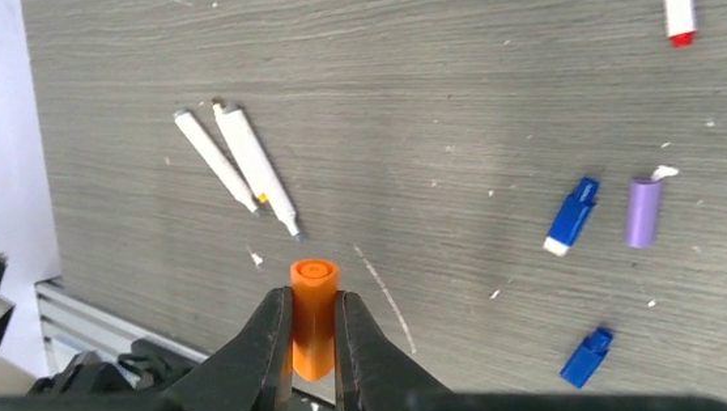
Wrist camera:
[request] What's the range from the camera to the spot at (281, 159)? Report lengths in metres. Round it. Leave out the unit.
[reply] 0.40
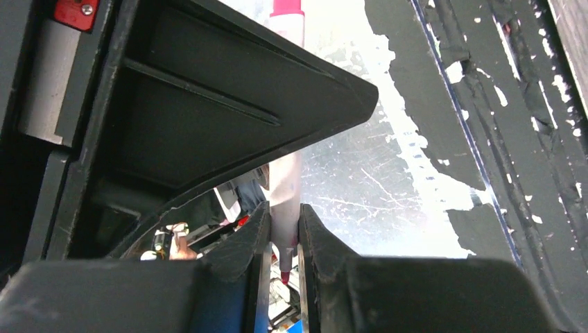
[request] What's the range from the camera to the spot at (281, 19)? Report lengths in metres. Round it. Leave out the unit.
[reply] 0.09
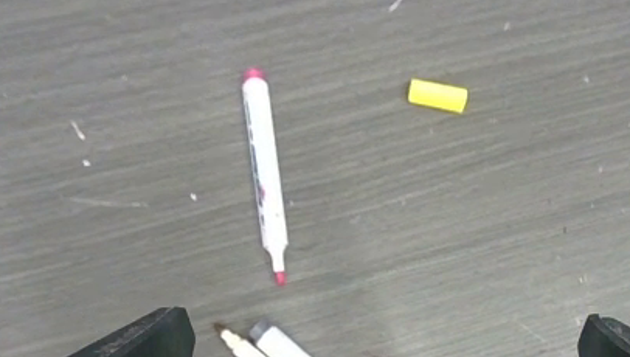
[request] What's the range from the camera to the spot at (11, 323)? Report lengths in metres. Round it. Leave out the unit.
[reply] 0.33
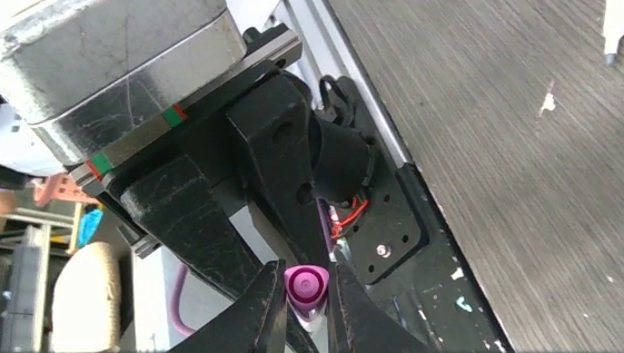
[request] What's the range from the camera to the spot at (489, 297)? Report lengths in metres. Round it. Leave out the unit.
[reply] 0.29
